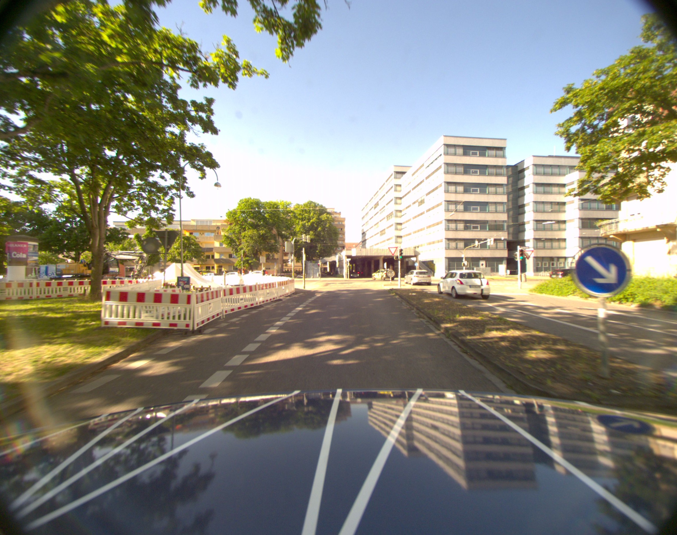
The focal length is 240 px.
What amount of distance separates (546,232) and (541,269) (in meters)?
7.50

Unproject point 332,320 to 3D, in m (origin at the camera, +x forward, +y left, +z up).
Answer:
(7.72, 0.25, -1.63)

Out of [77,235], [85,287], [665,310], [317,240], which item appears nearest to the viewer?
[665,310]

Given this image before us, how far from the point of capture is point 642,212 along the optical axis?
17.5 metres

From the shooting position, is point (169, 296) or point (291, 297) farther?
point (291, 297)

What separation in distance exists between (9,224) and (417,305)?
46.6m

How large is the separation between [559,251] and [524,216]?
9.72 meters

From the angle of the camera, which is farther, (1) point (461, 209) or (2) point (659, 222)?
(1) point (461, 209)

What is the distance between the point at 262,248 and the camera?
50.6 metres

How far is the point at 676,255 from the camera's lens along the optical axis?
15707 millimetres

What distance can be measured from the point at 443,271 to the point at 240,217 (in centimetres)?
4461

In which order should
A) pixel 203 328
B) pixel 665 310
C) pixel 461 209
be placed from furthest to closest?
pixel 461 209
pixel 665 310
pixel 203 328

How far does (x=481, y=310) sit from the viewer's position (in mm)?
9289

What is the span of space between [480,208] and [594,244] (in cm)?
2327

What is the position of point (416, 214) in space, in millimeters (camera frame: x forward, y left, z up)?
(59701, -19320, 13941)

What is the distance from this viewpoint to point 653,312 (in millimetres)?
9097

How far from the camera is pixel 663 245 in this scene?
16483mm

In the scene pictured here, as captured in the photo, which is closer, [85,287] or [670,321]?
[670,321]

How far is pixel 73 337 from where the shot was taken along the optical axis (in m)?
5.83

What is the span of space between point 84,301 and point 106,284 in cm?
367

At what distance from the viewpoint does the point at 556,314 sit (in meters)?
8.77

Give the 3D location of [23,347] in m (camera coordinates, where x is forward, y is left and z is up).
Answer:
(5.07, 6.75, -1.64)

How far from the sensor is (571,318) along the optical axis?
315 inches
